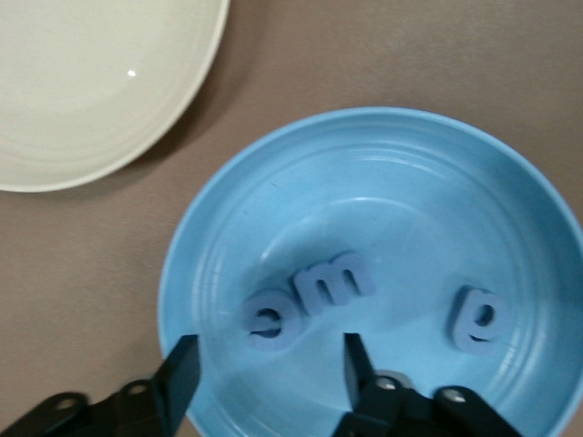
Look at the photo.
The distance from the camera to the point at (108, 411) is 10.7 centimetres.
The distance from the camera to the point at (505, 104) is 17.0 centimetres.
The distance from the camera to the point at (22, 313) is 20.8 centimetres.
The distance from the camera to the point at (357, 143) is 16.2 centimetres.
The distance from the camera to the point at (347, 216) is 17.8 centimetres.
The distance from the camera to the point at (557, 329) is 16.4 centimetres.
